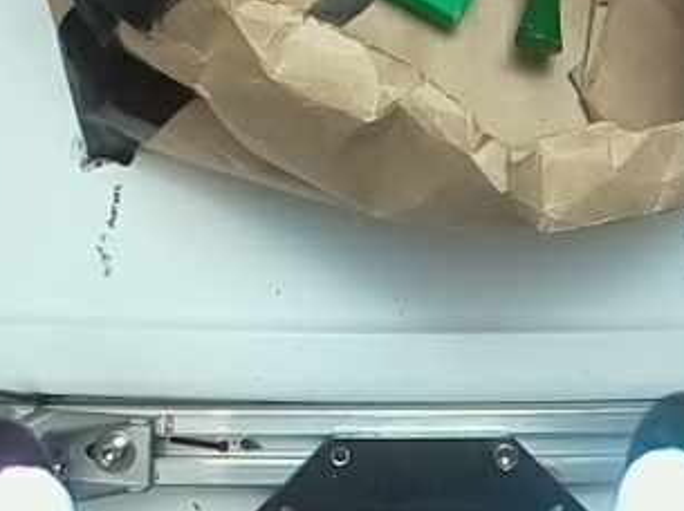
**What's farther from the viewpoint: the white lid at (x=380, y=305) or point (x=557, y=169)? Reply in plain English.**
Ranking the white lid at (x=380, y=305) and point (x=557, y=169) by depth, the farther comes out as the white lid at (x=380, y=305).

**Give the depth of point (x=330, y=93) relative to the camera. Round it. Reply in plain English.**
The depth of point (x=330, y=93) is 18 centimetres.

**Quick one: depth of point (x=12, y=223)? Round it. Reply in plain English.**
The range from the camera to point (x=12, y=223) is 30 centimetres.

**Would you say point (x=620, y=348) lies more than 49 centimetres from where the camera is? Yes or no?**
no

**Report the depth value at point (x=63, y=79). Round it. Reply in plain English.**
Point (x=63, y=79) lies at roughly 30 centimetres from the camera.

